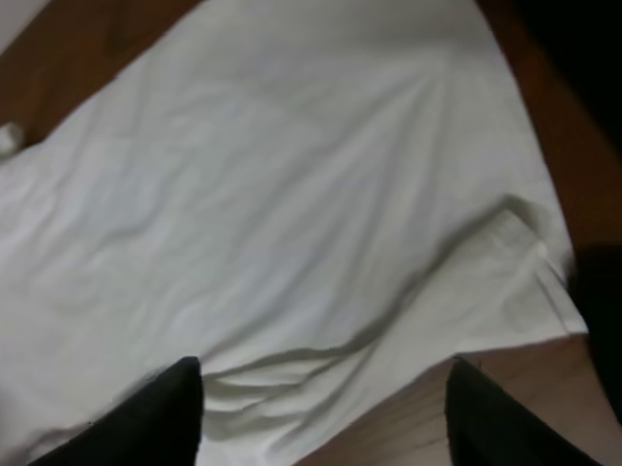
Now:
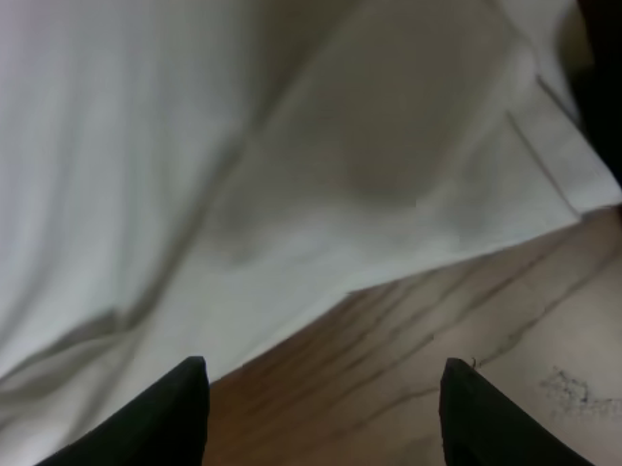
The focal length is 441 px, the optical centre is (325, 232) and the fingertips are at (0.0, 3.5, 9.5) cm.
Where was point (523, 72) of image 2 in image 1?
[540, 252]
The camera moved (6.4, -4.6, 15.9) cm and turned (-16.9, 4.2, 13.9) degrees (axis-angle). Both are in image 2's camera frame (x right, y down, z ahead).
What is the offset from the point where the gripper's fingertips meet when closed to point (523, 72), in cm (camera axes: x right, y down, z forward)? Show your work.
In image 1: (540, 252)
Lens distortion: too large to triangulate
Depth by eye ≈ 11.2 cm
Right of the camera = (x - centre x) * depth / focal length = (523 - 325) * 11.2 / 441 = 5.0 cm
Down from the camera = (y - centre y) * depth / focal length = (72 - 232) * 11.2 / 441 = -4.1 cm
Offset = (right, down, depth) - fingertips = (5.0, -4.1, 11.2) - (0.0, 3.5, 9.5) = (5.0, -7.6, 1.7) cm
Between the fingers? no
